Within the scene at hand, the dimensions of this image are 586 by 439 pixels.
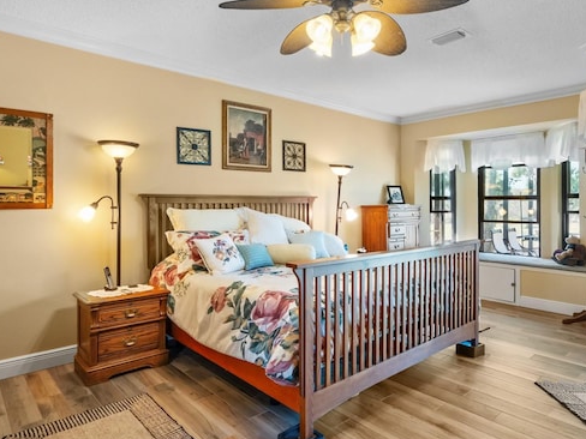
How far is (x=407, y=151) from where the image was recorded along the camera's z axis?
19.5ft

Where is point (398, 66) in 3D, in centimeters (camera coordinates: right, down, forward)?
(99, -144, 367)

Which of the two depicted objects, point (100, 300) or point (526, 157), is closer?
point (100, 300)

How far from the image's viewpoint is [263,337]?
2.30 m

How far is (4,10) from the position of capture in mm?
2747

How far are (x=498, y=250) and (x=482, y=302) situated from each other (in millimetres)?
1022

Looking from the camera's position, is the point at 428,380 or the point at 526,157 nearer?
the point at 428,380

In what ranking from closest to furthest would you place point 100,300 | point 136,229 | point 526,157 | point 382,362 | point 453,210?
point 382,362 → point 100,300 → point 136,229 → point 526,157 → point 453,210

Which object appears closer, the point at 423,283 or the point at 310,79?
the point at 423,283

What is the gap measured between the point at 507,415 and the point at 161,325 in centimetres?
244

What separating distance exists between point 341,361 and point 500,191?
14.6 ft

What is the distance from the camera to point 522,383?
2.75 m

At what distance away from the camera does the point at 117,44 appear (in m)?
3.32

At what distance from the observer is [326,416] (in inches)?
95.4

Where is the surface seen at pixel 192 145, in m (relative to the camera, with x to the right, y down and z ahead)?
(-0.95, -0.71, 3.86)

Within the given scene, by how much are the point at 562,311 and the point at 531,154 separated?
1982 millimetres

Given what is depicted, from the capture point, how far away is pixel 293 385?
82.2 inches

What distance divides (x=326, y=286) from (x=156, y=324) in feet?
5.47

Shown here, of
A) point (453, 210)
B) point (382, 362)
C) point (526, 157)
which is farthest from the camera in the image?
point (453, 210)

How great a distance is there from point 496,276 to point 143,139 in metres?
4.38

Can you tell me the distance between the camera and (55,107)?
123 inches

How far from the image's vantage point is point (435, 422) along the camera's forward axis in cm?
230

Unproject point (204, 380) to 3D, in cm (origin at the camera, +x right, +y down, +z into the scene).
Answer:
(-62, 114, 293)
